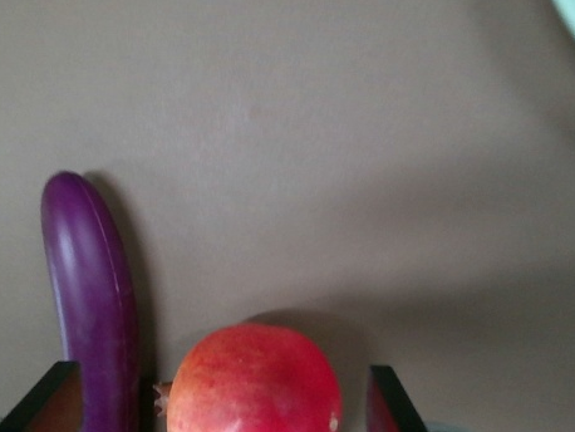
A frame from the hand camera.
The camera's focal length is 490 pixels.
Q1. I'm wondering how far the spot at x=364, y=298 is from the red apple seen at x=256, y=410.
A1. Around 8.2 centimetres

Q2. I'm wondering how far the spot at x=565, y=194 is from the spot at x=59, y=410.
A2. Around 22.3 centimetres

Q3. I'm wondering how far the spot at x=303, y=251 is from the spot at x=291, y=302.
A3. Around 2.8 centimetres

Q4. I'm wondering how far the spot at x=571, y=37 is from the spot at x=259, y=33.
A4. Around 14.3 centimetres

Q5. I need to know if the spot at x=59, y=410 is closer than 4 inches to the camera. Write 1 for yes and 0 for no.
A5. 0

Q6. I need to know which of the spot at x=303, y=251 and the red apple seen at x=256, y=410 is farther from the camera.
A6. The spot at x=303, y=251

